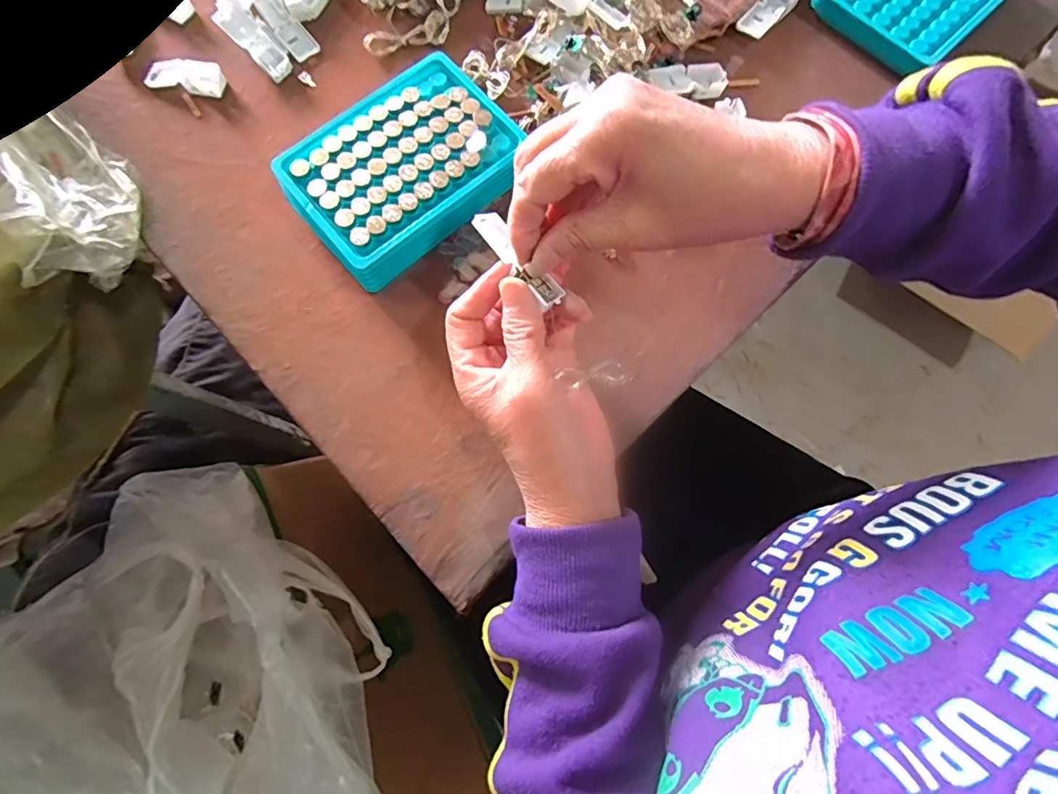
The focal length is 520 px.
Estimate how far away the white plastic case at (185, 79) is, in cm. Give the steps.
Opposite edges: (148, 70), (227, 82)
True size ≈ 5.8 cm
Size in the image = √((227 − 148)² + (82 − 70)²) = 80 px
Depth = focal length × true size ÷ size in the image = 520 × 5.8 ÷ 80 = 37.7 cm
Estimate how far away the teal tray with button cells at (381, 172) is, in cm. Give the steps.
Opposite edges: (315, 234), (490, 98)
True size ≈ 14.0 cm
Size in the image = √((490 − 315)² + (234 − 98)²) = 222 px
Depth = focal length × true size ÷ size in the image = 520 × 14.0 ÷ 222 = 32.8 cm
